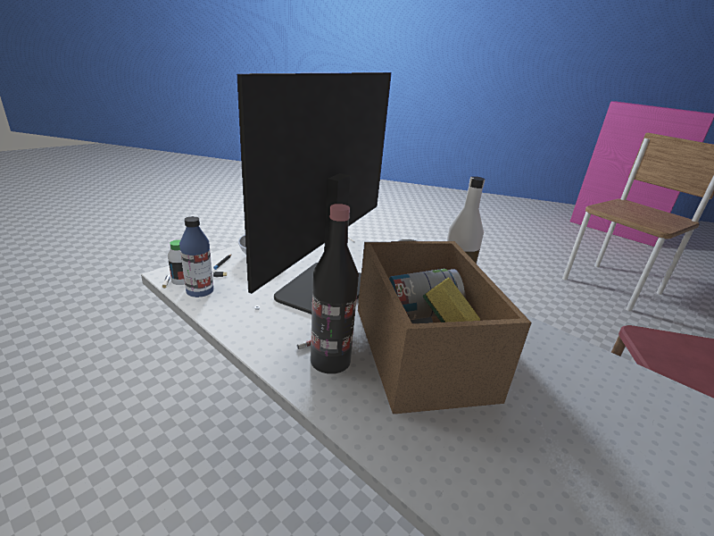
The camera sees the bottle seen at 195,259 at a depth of 0.876 meters.
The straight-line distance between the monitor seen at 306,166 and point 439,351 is 0.404 meters.
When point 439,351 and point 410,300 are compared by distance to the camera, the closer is point 439,351.
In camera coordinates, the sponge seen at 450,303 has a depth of 0.670 meters.
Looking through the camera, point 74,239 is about 2.451 meters away.
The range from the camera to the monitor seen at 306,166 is 0.755 meters.
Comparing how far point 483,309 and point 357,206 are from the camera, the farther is point 357,206.
